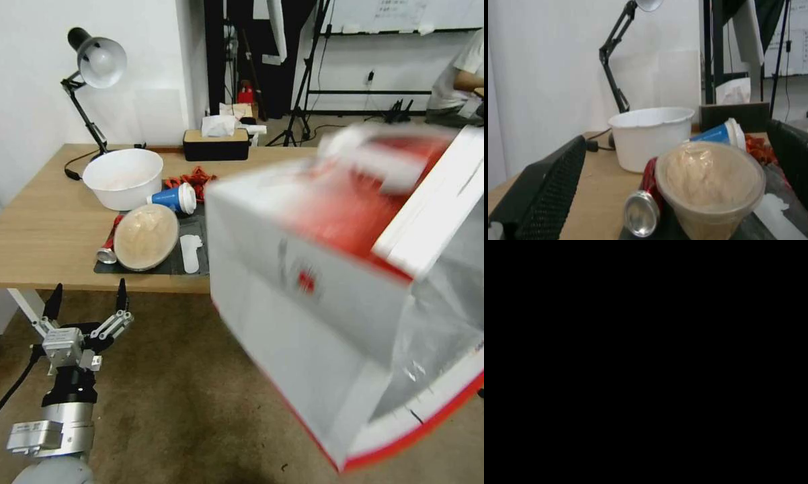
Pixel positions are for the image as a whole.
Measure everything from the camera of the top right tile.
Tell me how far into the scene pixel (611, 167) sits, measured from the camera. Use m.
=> approximately 0.556 meters
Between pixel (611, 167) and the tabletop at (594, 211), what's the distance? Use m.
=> approximately 0.181 meters
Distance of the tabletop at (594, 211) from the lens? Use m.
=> approximately 0.377 meters
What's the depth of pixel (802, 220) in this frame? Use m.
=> approximately 0.290 meters
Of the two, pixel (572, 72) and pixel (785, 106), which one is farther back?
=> pixel (785, 106)
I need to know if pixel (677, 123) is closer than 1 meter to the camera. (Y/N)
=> Y
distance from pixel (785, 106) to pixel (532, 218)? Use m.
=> approximately 3.168 meters
